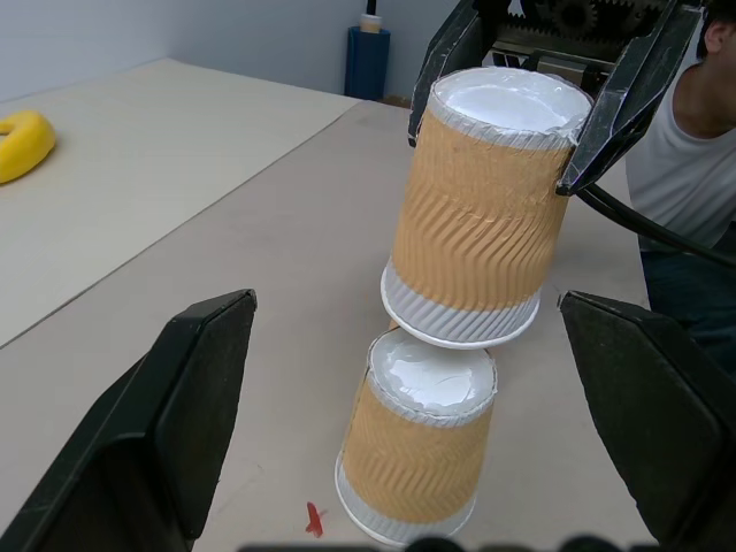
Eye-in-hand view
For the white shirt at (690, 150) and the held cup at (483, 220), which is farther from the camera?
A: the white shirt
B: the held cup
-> A
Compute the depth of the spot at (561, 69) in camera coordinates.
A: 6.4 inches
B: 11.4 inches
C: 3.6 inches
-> A
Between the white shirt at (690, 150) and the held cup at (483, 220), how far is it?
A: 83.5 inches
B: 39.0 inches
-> B
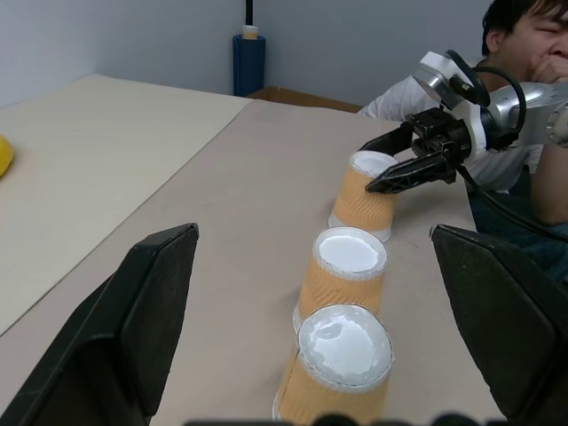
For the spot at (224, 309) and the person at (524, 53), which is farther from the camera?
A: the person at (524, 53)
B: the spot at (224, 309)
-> A
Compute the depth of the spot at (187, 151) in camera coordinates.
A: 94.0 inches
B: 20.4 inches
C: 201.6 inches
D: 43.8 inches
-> B
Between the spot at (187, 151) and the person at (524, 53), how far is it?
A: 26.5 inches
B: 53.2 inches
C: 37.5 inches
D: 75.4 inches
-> A
